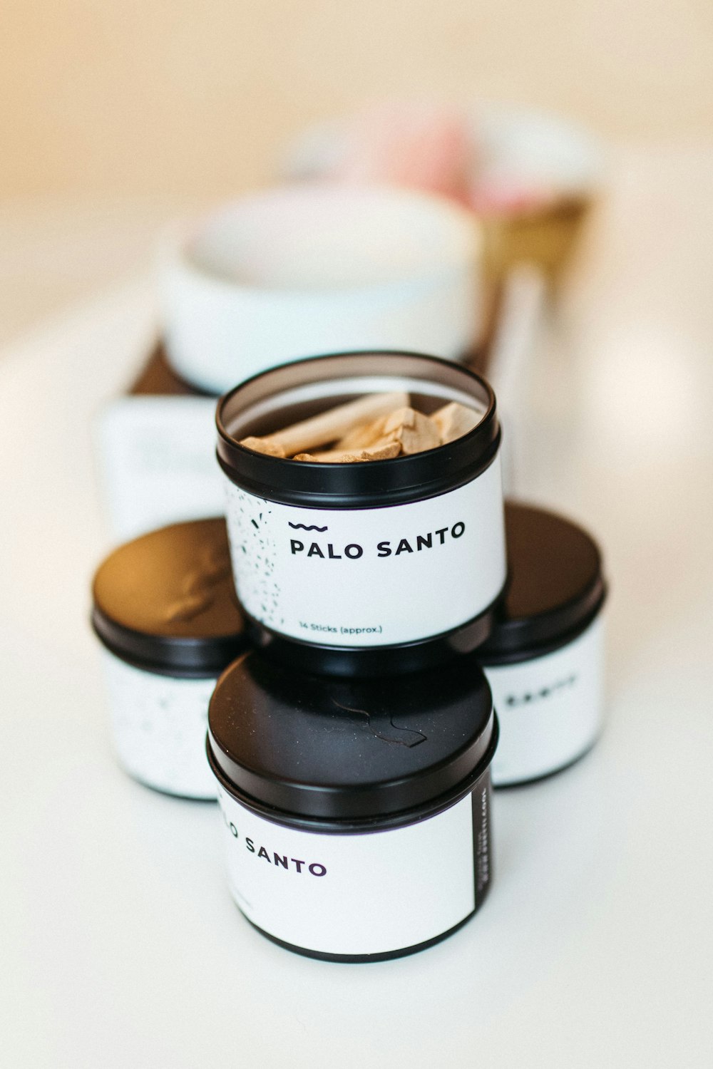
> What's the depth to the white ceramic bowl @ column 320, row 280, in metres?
Approximately 0.668 m
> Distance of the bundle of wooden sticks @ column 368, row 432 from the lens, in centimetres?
Approximately 49.4 cm
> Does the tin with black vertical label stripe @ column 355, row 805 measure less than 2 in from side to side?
No
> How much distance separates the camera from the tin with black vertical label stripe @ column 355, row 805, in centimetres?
Approximately 44.2 cm
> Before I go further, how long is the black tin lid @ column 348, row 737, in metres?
Approximately 0.074 m
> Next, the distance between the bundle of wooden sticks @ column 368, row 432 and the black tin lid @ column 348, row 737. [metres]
Approximately 0.089 m
